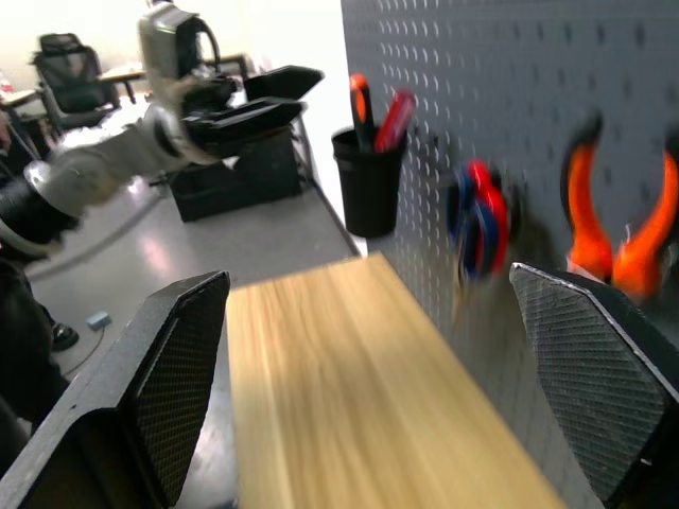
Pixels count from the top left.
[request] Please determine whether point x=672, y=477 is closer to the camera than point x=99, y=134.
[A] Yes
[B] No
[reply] [A]
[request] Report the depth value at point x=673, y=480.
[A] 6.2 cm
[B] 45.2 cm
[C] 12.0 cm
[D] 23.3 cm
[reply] [A]
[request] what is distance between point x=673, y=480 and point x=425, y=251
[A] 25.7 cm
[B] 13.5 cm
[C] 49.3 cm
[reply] [C]
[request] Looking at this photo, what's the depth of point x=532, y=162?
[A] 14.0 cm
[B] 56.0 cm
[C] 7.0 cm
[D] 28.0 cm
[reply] [D]
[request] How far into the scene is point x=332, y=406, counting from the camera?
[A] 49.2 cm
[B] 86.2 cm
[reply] [A]
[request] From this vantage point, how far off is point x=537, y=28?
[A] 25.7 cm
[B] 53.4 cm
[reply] [A]
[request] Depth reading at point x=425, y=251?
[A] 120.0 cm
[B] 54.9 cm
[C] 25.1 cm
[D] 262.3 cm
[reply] [B]
